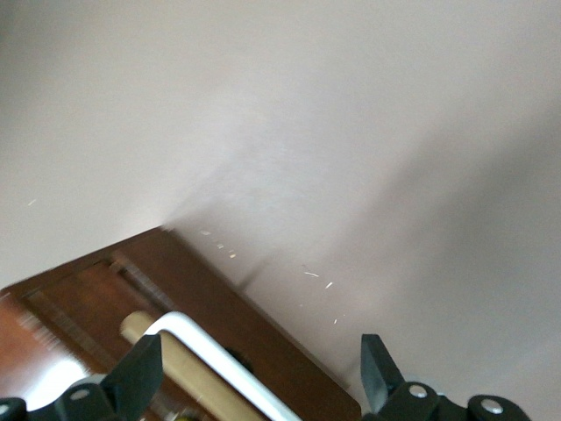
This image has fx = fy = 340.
foreground pick, the handle @ x=220, y=355 vs the point at x=362, y=79: The handle @ x=220, y=355
depth reading for the point at x=198, y=77: 386 millimeters
depth reading for the point at x=486, y=246: 366 millimeters
the point at x=256, y=273 z distance from camera: 418 millimeters
